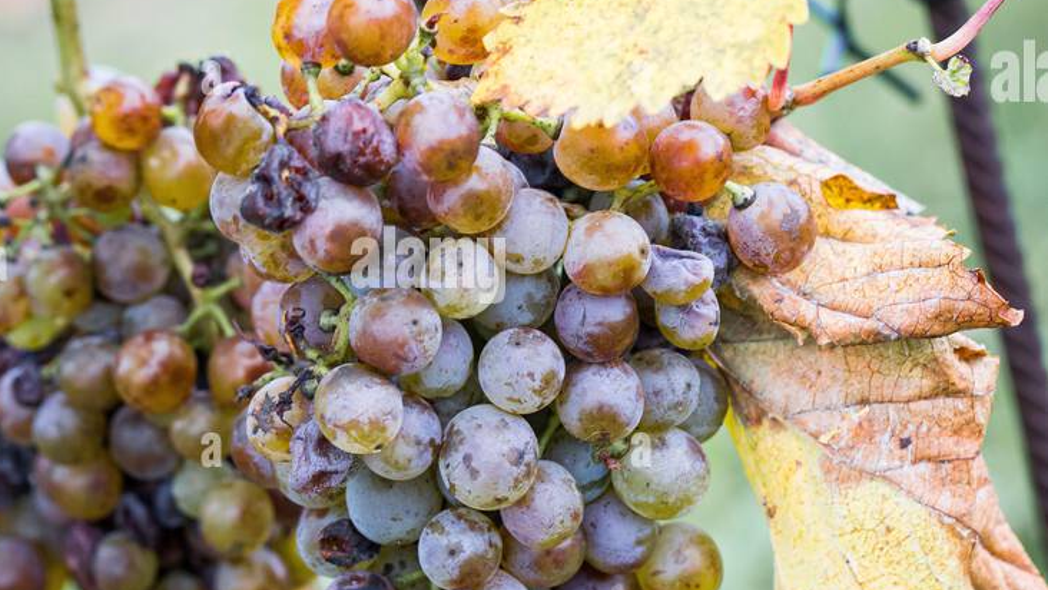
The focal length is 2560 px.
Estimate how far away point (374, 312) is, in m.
0.372
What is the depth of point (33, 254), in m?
0.460
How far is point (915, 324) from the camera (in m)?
0.386
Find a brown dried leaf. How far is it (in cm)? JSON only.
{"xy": [864, 257], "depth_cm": 39.0}
